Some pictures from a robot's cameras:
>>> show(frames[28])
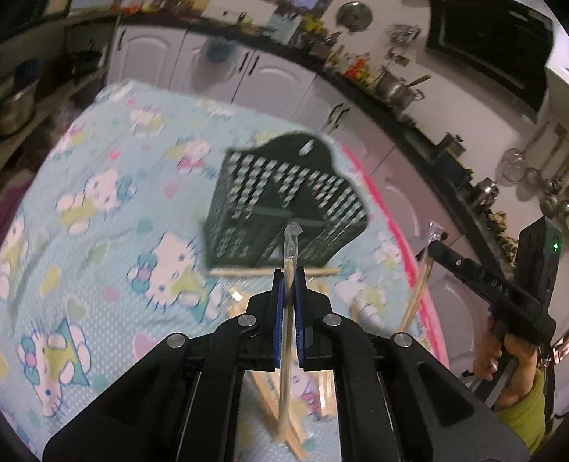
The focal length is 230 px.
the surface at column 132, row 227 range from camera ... 0.235 metres
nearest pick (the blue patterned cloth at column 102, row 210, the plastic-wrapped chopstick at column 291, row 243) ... The plastic-wrapped chopstick
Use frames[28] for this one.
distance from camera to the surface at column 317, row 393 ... 0.211 metres
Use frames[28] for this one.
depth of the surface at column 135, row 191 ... 0.266 metres
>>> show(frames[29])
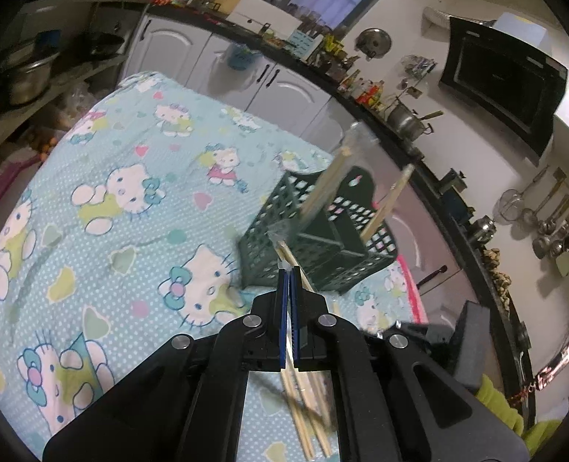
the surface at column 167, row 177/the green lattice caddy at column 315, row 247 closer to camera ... The green lattice caddy at column 315, row 247
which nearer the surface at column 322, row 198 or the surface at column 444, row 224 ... The surface at column 322, row 198
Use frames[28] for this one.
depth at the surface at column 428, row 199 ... 0.568 metres
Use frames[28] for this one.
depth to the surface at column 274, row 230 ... 0.231 metres
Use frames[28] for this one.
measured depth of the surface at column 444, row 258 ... 0.190 metres
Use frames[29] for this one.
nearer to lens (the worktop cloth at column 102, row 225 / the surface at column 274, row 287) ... The worktop cloth at column 102, row 225
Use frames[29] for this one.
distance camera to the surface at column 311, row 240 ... 0.203 metres
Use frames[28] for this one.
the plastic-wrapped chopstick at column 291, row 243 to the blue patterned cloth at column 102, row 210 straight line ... 0.259 metres
